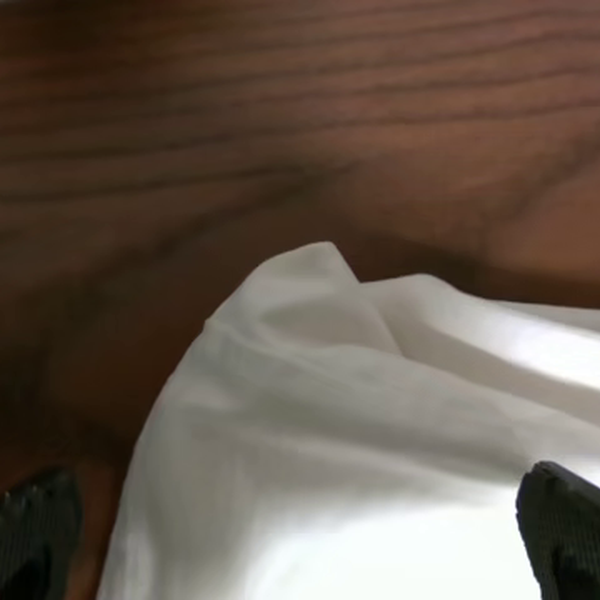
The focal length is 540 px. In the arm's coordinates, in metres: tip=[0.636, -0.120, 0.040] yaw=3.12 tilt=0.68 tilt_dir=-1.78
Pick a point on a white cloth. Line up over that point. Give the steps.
White cloth: pixel (367, 402)
Going straight down, the gripper lands at: (280, 476)
Offset right in the picture ≈ 0.021 m
Offset up in the picture ≈ 0.016 m
Picture right, in the arm's axes = (cos(yaw), sin(yaw)) = (cos(3.12), sin(3.12)) = (-1.000, 0.022)
Picture up, in the arm's axes = (-sin(yaw), cos(yaw)) = (-0.022, -1.000)
Move = offset right × picture right + offset up × picture up = 0.021 × (-1.000, 0.022) + 0.016 × (-0.022, -1.000) = (-0.021, -0.016) m
Target = tip + move = (0.636, -0.120) + (-0.021, -0.016) = (0.615, -0.136) m
Distance to move = √((-0.021)² + (-0.016)²) = 0.026 m
Lined up before the move (within 0.02 m)? 0.026 ≥ 0.02, so no
